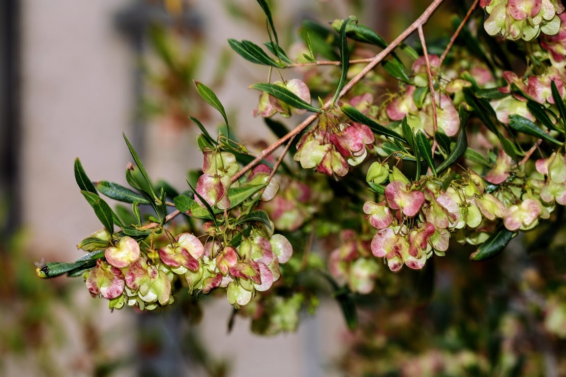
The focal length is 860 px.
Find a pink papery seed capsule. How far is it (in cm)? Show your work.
Position in the image: (404, 198)
Edges: (385, 187), (420, 208)
Apparent size = √((420 - 385)² + (208 - 187)²) = 41 px
Actual size ≈ 1.6 cm
Depth = focal length × actual size / apparent size = 860 × 1.6 / 41 = 33.6 cm
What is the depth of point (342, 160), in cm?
34.9
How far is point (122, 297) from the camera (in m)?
0.34
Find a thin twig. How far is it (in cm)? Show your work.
Position in the image: (429, 77)
Edges: (420, 25), (435, 138)
Apparent size = √((435 - 420)² + (138 - 25)²) = 114 px
Actual size ≈ 4.8 cm
Depth = focal length × actual size / apparent size = 860 × 4.8 / 114 = 36.2 cm
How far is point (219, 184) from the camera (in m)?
0.35
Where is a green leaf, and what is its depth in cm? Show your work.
Position in the image: (344, 55)
Edges: (335, 101), (350, 16)
Apparent size = √((350 - 335)² + (101 - 16)²) = 86 px
Actual size ≈ 3.7 cm
Depth = focal length × actual size / apparent size = 860 × 3.7 / 86 = 37.0 cm
